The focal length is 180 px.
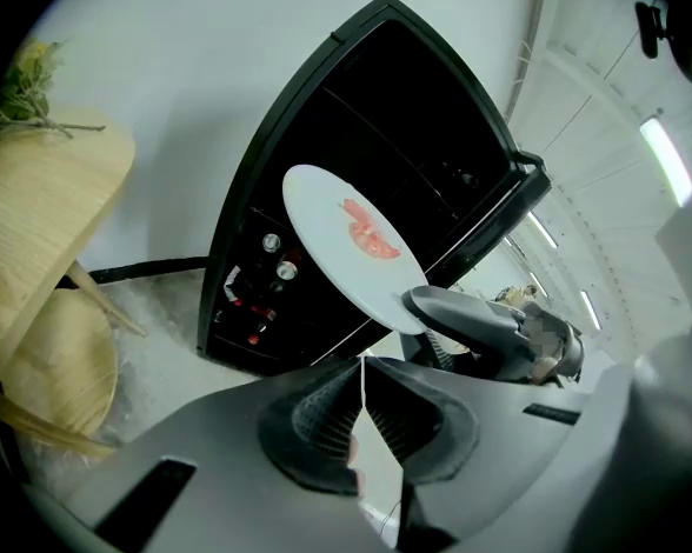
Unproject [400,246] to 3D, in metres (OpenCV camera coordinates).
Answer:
(0.055, -0.030, 0.172)

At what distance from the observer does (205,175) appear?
48.1 centimetres

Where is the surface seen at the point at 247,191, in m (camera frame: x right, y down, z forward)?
(-0.149, -0.126, 0.235)

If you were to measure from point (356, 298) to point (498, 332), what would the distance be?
3.89 inches

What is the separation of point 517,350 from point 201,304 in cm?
56.0

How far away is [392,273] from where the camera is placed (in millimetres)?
129

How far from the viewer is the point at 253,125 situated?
0.45 meters

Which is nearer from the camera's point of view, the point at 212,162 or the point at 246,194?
the point at 246,194

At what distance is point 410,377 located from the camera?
0.07 meters

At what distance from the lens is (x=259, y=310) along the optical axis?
0.57 meters

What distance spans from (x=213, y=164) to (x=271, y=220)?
1.535ft

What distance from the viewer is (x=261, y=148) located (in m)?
0.20

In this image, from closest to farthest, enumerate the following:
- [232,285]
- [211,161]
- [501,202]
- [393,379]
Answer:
[393,379], [501,202], [232,285], [211,161]

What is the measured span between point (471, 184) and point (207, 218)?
87.1 centimetres

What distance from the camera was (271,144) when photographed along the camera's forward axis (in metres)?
0.20

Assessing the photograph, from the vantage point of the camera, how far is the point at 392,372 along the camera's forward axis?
0.269 ft

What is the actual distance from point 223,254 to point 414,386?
0.36 meters

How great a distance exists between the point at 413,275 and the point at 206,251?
0.92 metres

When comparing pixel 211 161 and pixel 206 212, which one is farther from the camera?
pixel 206 212

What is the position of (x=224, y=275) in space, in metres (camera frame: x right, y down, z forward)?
(-0.260, 0.000, 0.344)

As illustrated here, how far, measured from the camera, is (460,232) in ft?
0.94

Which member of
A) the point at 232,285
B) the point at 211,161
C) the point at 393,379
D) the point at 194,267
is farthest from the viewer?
the point at 194,267

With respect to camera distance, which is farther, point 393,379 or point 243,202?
point 243,202
